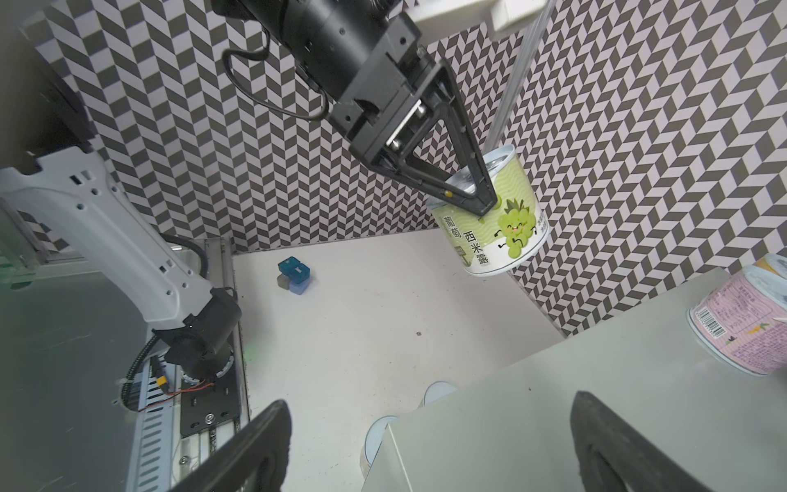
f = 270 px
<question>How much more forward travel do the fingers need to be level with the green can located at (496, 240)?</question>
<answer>Approx. 12.7cm</answer>
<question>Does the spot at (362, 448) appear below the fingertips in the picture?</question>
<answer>Yes</answer>
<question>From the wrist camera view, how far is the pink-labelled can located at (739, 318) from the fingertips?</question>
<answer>Approx. 30.6cm</answer>
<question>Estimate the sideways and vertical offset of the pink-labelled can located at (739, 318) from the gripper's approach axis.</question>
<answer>Right by 27.6cm, down by 5.9cm</answer>
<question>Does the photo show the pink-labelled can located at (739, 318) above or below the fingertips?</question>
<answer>Above</answer>
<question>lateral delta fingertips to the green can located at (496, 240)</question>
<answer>Right by 6.3cm</answer>
